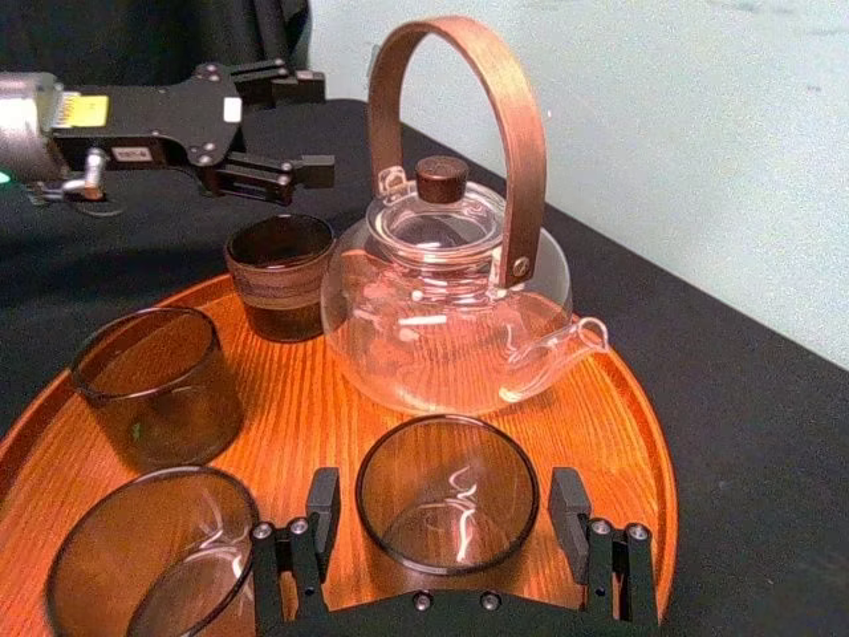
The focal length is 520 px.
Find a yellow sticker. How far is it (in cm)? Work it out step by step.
Position in the image: (86, 112)
Edge pixels: (64, 111), (106, 111)
Apparent span = 106 - 64 = 42 px
Real span ≈ 2.1 cm
Distance from the camera = focal length * real span / apparent span = 520 * 2.1 / 42 = 26.0 cm
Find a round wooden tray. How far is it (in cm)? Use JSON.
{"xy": [593, 425], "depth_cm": 27.7}
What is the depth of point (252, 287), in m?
0.308
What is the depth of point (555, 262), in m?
0.275
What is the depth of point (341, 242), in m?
0.297
